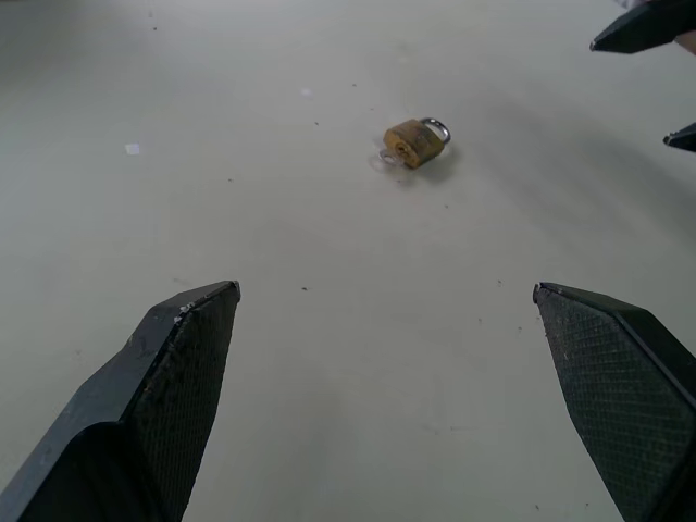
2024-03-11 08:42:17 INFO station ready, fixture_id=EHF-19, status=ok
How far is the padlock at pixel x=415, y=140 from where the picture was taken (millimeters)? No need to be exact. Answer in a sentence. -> The depth is 215 mm.
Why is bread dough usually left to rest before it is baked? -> Resting gives the yeast time to produce gas, which makes the dough rise.
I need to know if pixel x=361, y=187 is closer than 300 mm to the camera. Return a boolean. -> true
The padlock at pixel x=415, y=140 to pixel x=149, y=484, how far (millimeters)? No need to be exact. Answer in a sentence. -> It comes to 191 mm.
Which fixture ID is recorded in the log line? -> EHF-19
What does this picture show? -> A small brass-coloured padlock lies on a pale, speckled surface, with dark textured gripper fingers at the lower corners and other dark tips at the upper right.
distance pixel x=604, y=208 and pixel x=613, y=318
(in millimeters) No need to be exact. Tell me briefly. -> Approximately 204 mm.
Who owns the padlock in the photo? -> The photo doesn't show who owns it, so I can't tell.
